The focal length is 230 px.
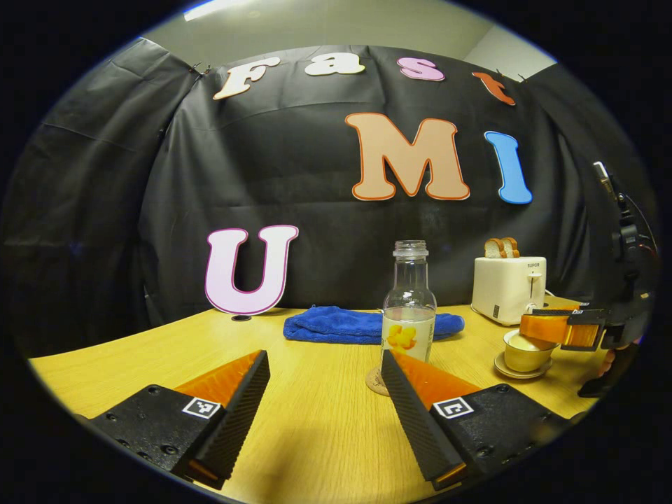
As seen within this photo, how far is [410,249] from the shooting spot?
0.239m

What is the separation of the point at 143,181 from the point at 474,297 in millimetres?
1247

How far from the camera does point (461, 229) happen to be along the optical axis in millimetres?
647

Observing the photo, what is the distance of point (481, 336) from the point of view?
370 mm

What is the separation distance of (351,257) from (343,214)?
5.99 inches

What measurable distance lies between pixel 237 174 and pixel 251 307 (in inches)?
20.32

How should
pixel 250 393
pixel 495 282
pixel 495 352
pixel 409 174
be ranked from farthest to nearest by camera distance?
pixel 409 174
pixel 495 282
pixel 495 352
pixel 250 393

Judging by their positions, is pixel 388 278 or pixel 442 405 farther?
pixel 388 278

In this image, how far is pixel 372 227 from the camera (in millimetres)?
666

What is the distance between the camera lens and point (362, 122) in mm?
608

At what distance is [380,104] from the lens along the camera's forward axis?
24.57 inches

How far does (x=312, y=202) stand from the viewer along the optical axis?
0.677 m

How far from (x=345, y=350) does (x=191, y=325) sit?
402mm

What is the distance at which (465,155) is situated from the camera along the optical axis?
0.616 metres

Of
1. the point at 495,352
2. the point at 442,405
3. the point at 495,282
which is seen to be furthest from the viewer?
the point at 495,282

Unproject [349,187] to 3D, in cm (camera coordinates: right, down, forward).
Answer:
(4.2, -22.2, 65.2)

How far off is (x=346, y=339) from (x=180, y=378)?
0.986 ft

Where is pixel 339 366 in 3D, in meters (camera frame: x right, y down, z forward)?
(0.006, 0.200, 0.305)

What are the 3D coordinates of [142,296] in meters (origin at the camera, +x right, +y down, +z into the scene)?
(-0.675, 0.174, 0.554)

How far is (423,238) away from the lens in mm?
660

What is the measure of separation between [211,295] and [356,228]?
50.8 cm

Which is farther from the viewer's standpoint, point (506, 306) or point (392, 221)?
point (392, 221)

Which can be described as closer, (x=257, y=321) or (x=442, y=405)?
(x=442, y=405)
